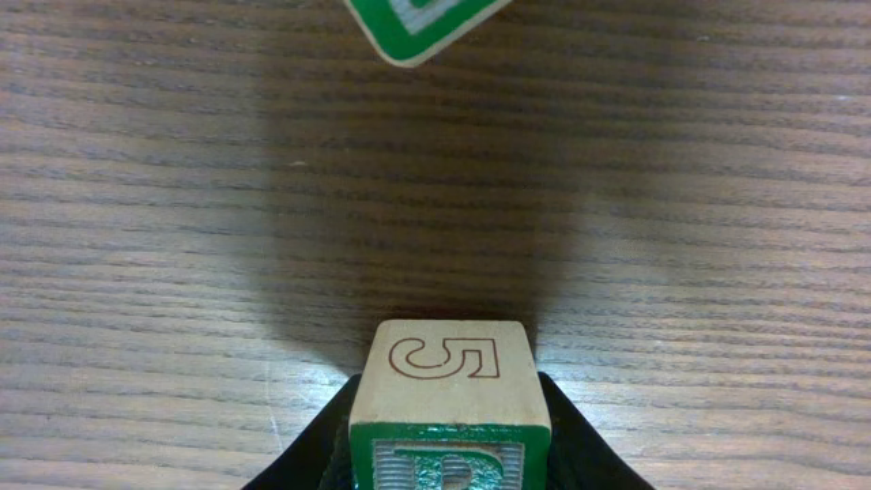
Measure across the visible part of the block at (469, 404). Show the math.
Physical size ~ 3.2 cm
Edge pixels: (354, 404), (545, 404)
Apparent size = 545 - 354 = 191 px
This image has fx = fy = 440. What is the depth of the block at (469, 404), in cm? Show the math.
Distance from the camera = focal length * physical size / apparent size = 440 * 3.2 / 191 = 7.4 cm
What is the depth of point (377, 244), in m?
0.090
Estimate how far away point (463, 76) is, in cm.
7.9
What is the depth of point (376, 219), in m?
0.088
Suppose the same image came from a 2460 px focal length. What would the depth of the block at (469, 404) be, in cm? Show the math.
Distance from the camera = focal length * physical size / apparent size = 2460 * 3.2 / 191 = 41.2 cm
